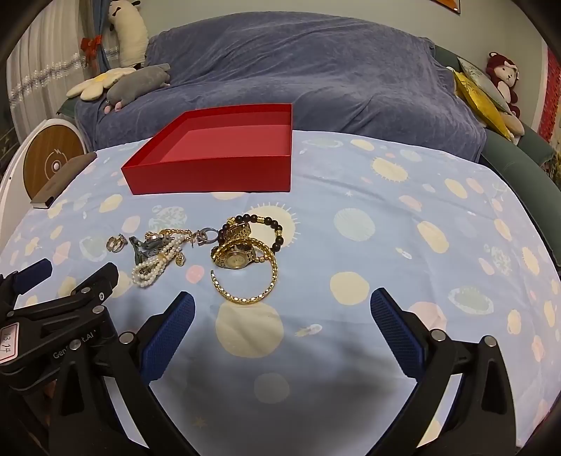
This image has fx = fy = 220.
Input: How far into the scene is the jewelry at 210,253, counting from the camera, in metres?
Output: 0.201 metres.
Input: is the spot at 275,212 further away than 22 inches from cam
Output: Nope.
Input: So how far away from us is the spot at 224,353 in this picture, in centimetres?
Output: 13.6 centimetres.
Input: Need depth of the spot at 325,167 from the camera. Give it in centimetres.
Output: 30.2 centimetres.
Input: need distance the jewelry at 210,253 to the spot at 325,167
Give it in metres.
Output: 0.201 metres.
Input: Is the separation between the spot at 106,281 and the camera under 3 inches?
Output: Nope.
